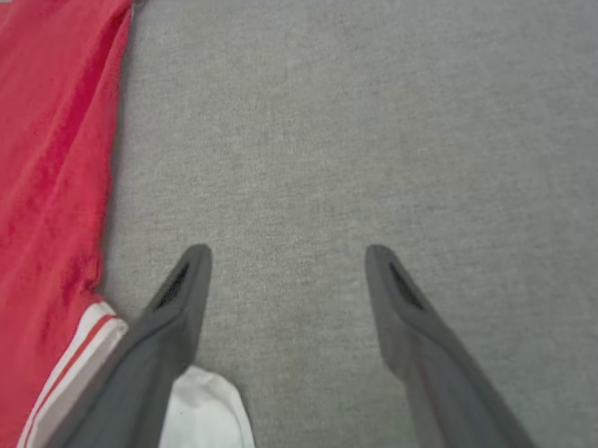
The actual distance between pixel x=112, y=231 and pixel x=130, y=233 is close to 0.4 inches.
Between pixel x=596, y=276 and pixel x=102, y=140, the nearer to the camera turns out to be pixel x=596, y=276.
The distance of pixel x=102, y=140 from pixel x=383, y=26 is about 6.7 inches.
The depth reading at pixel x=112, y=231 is 7.7 inches.
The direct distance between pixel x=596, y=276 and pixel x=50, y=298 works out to 9.4 inches.
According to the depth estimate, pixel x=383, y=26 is 9.0 inches from the camera.
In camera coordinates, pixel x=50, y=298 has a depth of 7.2 inches.
